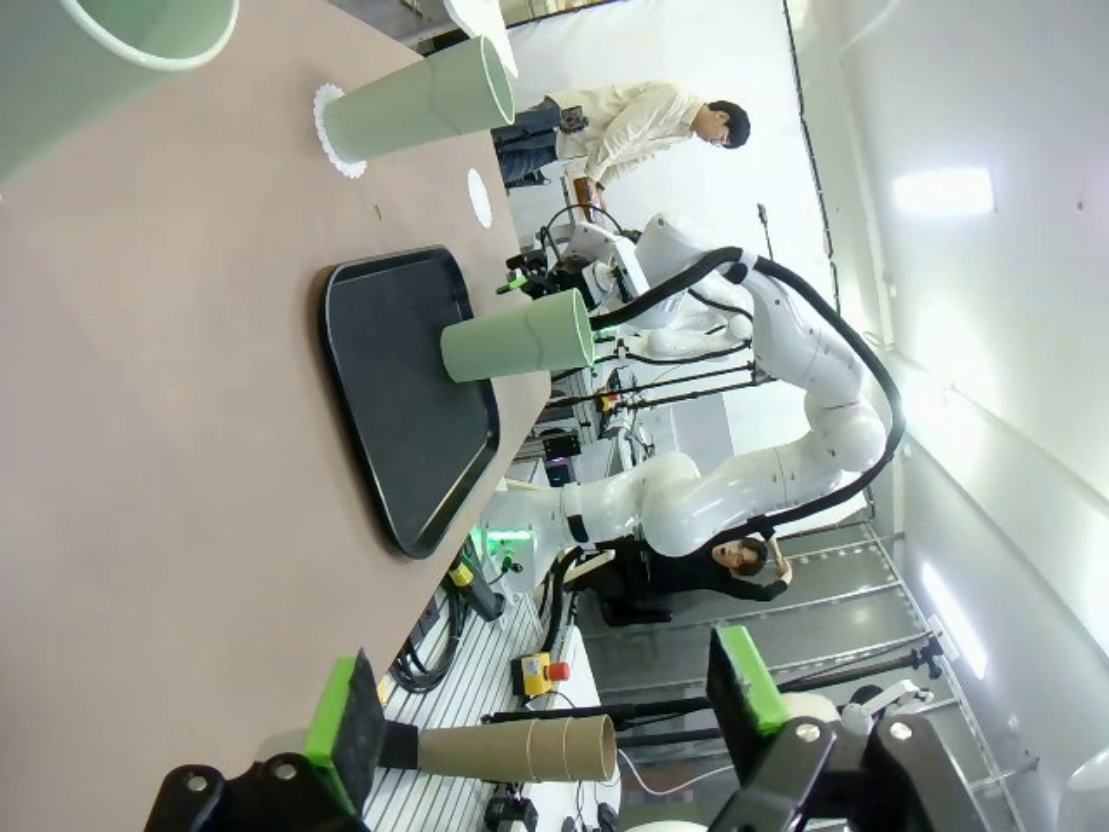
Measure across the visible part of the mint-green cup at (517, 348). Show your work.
Actual size: about 6.9 cm
Edge pixels: (510, 309), (522, 372)
Apparent size = sqrt((522 - 510)^2 + (372 - 309)^2) = 64 px
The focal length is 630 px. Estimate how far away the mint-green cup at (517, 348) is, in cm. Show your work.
Distance from the camera = focal length * actual size / apparent size = 630 * 6.9 / 64 = 67.9 cm
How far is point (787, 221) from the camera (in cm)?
345.9
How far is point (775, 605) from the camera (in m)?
4.05
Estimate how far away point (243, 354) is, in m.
0.36
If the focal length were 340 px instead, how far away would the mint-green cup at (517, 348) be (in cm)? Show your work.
Distance from the camera = focal length * actual size / apparent size = 340 * 6.9 / 64 = 36.7 cm
